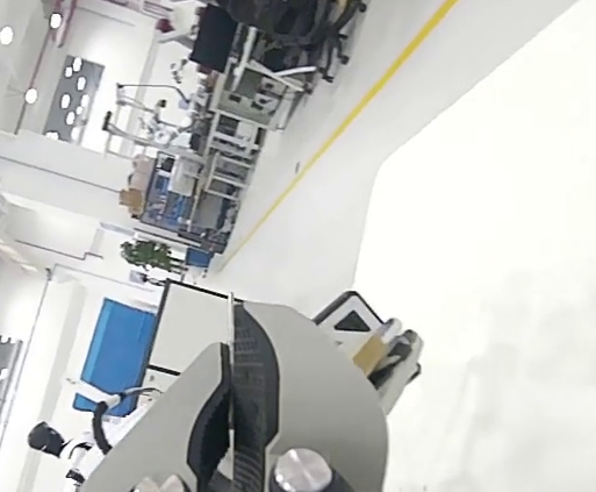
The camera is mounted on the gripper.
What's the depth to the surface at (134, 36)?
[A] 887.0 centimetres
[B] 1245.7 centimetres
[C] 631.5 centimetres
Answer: C
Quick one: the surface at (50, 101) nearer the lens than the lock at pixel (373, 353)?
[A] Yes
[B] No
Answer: B
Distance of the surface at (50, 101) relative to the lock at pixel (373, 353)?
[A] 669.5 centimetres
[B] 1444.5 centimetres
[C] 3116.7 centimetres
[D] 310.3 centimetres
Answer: A
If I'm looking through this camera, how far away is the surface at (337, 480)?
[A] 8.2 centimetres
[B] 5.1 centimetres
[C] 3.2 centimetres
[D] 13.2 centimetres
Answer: A
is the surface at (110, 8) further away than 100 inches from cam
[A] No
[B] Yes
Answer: B
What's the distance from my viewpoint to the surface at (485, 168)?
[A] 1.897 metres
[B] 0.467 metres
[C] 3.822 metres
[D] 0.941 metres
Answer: B
